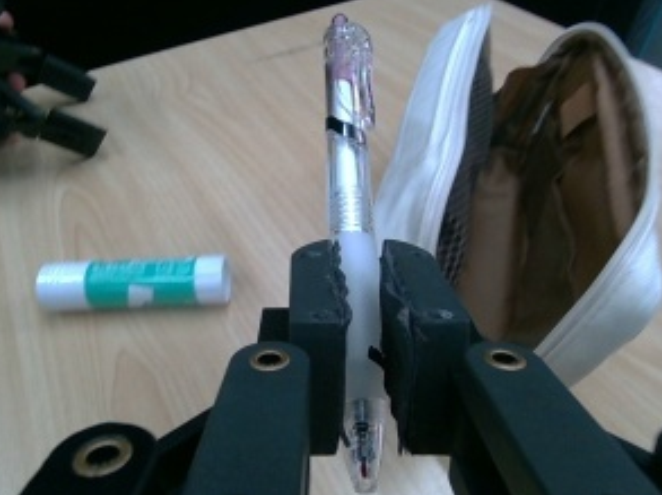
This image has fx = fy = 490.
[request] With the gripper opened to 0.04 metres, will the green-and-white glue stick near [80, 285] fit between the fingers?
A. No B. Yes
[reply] B
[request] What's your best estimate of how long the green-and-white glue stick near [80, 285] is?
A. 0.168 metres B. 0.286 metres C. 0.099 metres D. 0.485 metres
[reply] C
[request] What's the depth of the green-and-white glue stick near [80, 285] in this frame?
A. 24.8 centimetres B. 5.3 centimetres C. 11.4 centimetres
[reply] A
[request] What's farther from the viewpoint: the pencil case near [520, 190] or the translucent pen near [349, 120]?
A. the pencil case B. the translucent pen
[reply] A
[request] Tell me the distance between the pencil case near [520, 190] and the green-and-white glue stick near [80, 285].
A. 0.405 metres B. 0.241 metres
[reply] B
